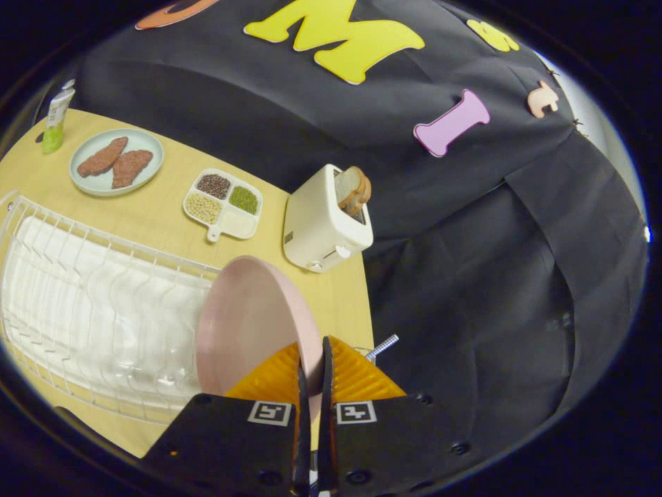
A string stretched from point 175,376 to the thin checked handle @ 383,345 would measure 34.4 centimetres.
The vector from the cream toaster @ 323,225 to the wooden table @ 155,218 has a length of 31.7 centimetres.
The cream toaster @ 323,225 and point 261,250 differ in depth, and the closer of them is the cream toaster @ 323,225.
From the camera's viewpoint, the farther of the thin checked handle @ 383,345 and point 291,387 is the thin checked handle @ 383,345.
The actual distance between point 127,206 and point 291,387 is close to 43.2 centimetres.
